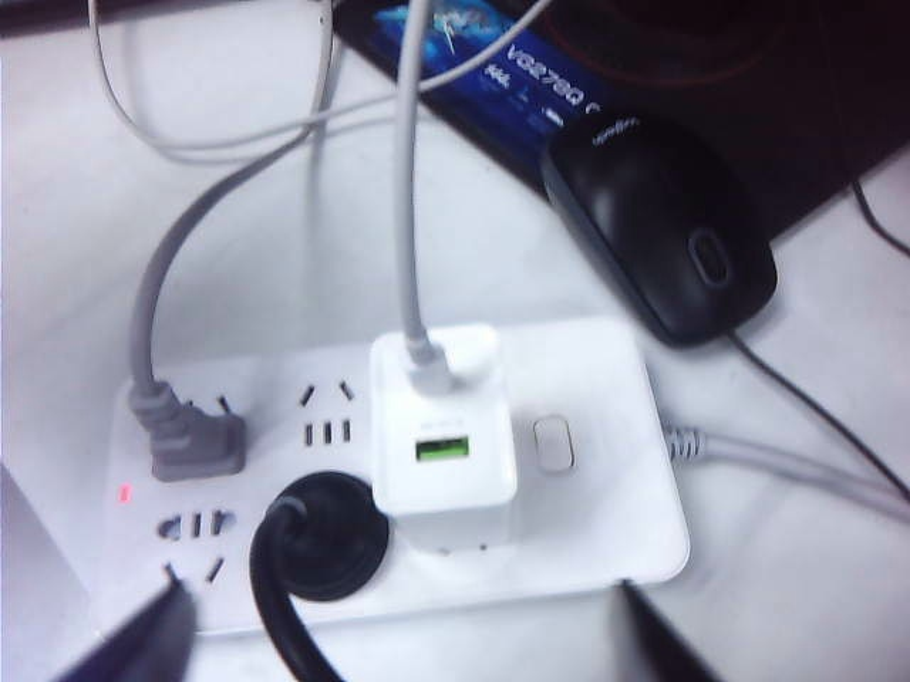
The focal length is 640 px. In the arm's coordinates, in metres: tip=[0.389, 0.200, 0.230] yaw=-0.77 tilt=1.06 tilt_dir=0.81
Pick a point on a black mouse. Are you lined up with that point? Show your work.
Black mouse: pixel (663, 235)
Spot straight below the gripper: (444, 650)
Error right in the image ≈ 0.078 m
Error up in the image ≈ 0.137 m
Image right, in the arm's axes = (cos(yaw), sin(yaw)) = (cos(-0.77), sin(-0.77)) = (0.718, -0.696)
Image up, in the arm's axes = (-sin(yaw), cos(yaw)) = (0.696, 0.718)
Move = error right * image right + error up * image up = 0.078 * (0.718, -0.696) + 0.137 * (0.696, 0.718) = (0.151, 0.044) m
Goal = tip + move = (0.389, 0.200) + (0.151, 0.044) = (0.540, 0.244) m
Distance to move = sqrt(0.151^2 + 0.044^2) = 0.157 m
Lined up (within 0.02 m)? 0.157 >= 0.02, so no
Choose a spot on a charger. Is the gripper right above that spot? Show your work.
Charger: pixel (441, 455)
Spot straight below the gripper: (444, 650)
Error right in the image ≈ 0.003 m
Error up in the image ≈ 0.035 m
Image right, in the arm's axes = (cos(yaw), sin(yaw)) = (cos(-0.77), sin(-0.77)) = (0.718, -0.696)
Image up, in the arm's axes = (-sin(yaw), cos(yaw)) = (0.696, 0.718)
Move = error right * image right + error up * image up = 0.003 * (0.718, -0.696) + 0.035 * (0.696, 0.718) = (0.027, 0.023) m
Goal = tip + move = (0.389, 0.200) + (0.027, 0.023) = (0.416, 0.223) m
Distance to move = sqrt(0.027^2 + 0.023^2) = 0.035 m
Lined up (within 0.02 m)? 0.035 >= 0.02, so no
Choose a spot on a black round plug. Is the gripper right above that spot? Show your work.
Black round plug: pixel (320, 547)
Spot straight below the gripper: (444, 650)
Error right in the image ≈ -0.034 m
Error up in the image ≈ 0.024 m
Image right, in the arm's axes = (cos(yaw), sin(yaw)) = (cos(-0.77), sin(-0.77)) = (0.718, -0.696)
Image up, in the arm's axes = (-sin(yaw), cos(yaw)) = (0.696, 0.718)
Move = error right * image right + error up * image up = -0.034 * (0.718, -0.696) + 0.024 * (0.696, 0.718) = (-0.008, 0.041) m
Goal = tip + move = (0.389, 0.200) + (-0.008, 0.041) = (0.381, 0.241) m
Distance to move = sqrt((-0.008)^2 + 0.041^2) = 0.042 m
Lined up (within 0.02 m)? 0.042 >= 0.02, so no
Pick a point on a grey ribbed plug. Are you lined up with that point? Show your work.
Grey ribbed plug: pixel (185, 435)
Spot straight below the gripper: (444, 650)
Error right in the image ≈ -0.078 m
Error up in the image ≈ 0.055 m
Image right, in the arm's axes = (cos(yaw), sin(yaw)) = (cos(-0.77), sin(-0.77)) = (0.718, -0.696)
Image up, in the arm's axes = (-sin(yaw), cos(yaw)) = (0.696, 0.718)
Move = error right * image right + error up * image up = -0.078 * (0.718, -0.696) + 0.055 * (0.696, 0.718) = (-0.018, 0.094) m
Goal = tip + move = (0.389, 0.200) + (-0.018, 0.094) = (0.371, 0.294) m
Distance to move = sqrt((-0.018)^2 + 0.094^2) = 0.096 m
Lined up (within 0.02 m)? 0.096 >= 0.02, so no
